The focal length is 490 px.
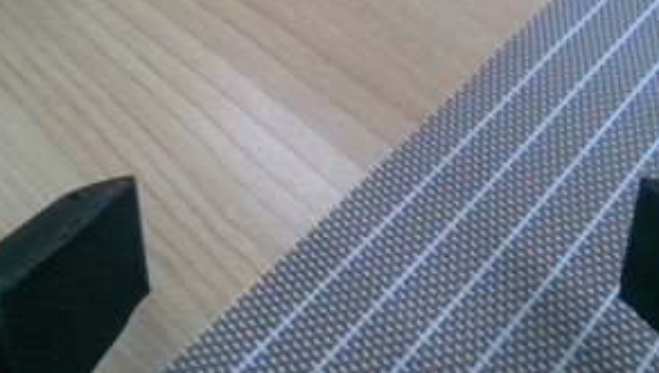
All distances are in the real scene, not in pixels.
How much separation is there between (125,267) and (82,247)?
0.044 feet

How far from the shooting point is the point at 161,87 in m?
0.152

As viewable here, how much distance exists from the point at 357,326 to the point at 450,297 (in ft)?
0.076

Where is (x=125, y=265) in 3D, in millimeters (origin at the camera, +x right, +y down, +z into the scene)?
(-35, 13, 85)

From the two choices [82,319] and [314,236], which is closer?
[82,319]

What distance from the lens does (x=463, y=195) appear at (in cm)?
12.8

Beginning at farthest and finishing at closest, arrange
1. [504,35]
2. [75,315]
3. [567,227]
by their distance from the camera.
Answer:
[504,35], [567,227], [75,315]

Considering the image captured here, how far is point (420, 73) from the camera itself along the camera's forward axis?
0.480 feet

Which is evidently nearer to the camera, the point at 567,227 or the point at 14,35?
the point at 567,227

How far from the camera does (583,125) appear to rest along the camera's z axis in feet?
0.441

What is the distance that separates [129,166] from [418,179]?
0.266 feet

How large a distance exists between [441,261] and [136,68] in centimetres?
11.1

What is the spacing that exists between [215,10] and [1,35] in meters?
0.075

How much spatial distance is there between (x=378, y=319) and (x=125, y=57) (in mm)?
115

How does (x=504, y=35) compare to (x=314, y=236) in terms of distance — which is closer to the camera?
(x=314, y=236)

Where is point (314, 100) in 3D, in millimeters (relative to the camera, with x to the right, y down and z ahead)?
(-4, -26, 145)

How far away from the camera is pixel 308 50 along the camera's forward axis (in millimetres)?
153

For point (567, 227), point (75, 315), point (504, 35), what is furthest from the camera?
point (504, 35)

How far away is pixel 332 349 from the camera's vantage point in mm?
114

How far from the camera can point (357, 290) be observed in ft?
0.393

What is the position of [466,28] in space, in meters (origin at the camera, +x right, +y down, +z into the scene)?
(0.044, -0.050, 0.153)

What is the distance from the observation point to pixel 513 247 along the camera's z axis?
0.398ft

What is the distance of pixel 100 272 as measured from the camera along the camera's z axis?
77 millimetres
